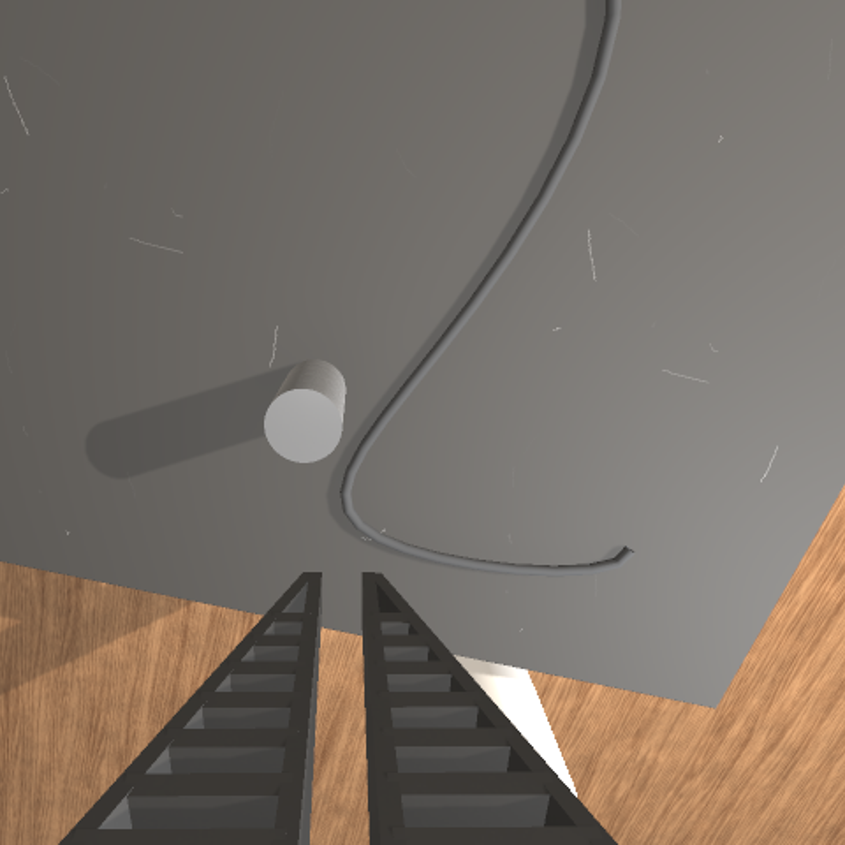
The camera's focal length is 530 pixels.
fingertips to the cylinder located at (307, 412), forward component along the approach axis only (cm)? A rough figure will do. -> 12
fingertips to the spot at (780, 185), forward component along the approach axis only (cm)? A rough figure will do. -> 18
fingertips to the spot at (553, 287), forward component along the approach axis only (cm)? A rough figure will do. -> 18
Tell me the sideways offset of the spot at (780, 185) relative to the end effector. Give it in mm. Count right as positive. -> +227
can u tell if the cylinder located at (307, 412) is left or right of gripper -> left
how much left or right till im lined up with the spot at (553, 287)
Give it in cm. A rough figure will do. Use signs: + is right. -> +12
